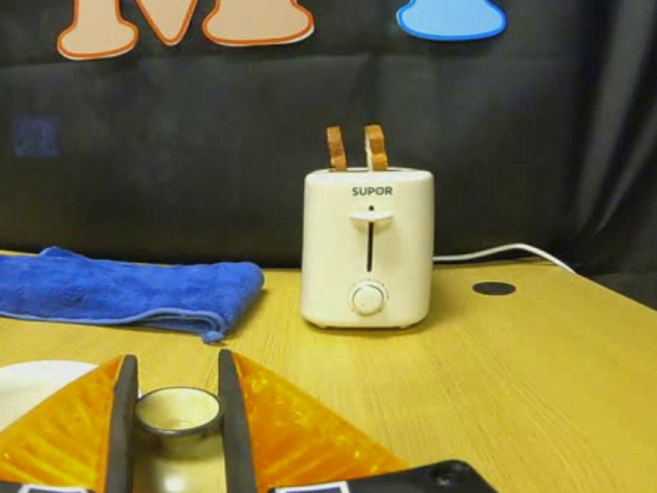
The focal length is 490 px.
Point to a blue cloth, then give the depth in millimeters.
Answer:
(107, 291), 491 millimeters

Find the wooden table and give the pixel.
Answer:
(566, 412)

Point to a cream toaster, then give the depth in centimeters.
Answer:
(368, 244), 45.0 centimeters

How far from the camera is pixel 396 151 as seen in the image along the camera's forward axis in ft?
2.210

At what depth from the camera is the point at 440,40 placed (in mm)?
620

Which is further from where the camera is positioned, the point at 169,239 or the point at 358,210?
the point at 169,239

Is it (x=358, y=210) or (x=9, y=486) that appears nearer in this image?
(x=9, y=486)

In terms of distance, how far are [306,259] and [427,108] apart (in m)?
0.332

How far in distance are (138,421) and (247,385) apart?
33 mm

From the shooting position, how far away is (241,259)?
73.9 cm

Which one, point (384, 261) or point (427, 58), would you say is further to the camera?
point (427, 58)

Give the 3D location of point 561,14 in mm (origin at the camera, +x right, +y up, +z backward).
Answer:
(398, 366, -594)

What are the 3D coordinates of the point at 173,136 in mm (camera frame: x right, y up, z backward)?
(-230, 186, -660)

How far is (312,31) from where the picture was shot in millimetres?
620

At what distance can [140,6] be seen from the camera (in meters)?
0.587

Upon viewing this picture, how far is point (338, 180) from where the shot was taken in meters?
0.448

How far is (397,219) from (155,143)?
1.378ft

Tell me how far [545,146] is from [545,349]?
393 millimetres

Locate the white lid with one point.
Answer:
(21,397)

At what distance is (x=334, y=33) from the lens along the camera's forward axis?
621mm

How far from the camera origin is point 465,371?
378mm
